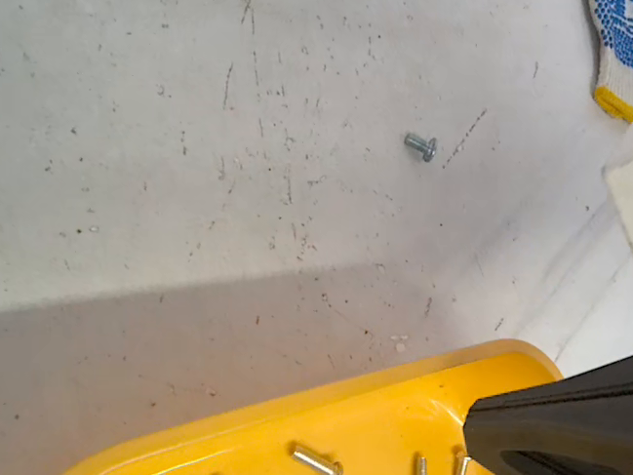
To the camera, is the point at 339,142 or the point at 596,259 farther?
the point at 596,259

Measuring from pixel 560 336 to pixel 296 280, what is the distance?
0.19m

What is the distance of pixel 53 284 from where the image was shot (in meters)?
0.24

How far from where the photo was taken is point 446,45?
369 mm

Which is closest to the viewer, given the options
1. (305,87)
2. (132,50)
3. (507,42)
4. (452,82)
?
(132,50)

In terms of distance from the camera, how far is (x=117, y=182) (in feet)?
0.84

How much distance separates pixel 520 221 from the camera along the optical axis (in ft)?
1.25

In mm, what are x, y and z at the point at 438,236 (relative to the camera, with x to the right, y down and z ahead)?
(64, 0, 339)

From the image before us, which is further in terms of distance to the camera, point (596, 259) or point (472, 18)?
point (596, 259)

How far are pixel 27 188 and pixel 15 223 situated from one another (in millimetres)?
12

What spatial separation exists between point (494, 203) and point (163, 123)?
0.611 feet

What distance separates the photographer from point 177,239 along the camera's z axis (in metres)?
0.26

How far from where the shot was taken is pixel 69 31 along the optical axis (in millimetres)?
259

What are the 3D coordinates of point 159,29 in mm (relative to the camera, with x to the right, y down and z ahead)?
(-54, -69, 278)

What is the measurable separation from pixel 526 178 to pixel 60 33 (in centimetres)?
25.0

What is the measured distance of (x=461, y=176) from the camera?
35.9cm

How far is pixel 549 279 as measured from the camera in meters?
0.39

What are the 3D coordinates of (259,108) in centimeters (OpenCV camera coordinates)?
(-2.0, -4.8, 29.6)

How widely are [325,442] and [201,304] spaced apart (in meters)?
0.07

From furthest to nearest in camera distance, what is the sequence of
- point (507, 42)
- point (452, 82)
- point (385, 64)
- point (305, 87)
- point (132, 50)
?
point (507, 42), point (452, 82), point (385, 64), point (305, 87), point (132, 50)

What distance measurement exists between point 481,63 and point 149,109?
0.20 meters

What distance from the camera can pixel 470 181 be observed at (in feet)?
1.19

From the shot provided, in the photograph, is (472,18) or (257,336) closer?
(257,336)
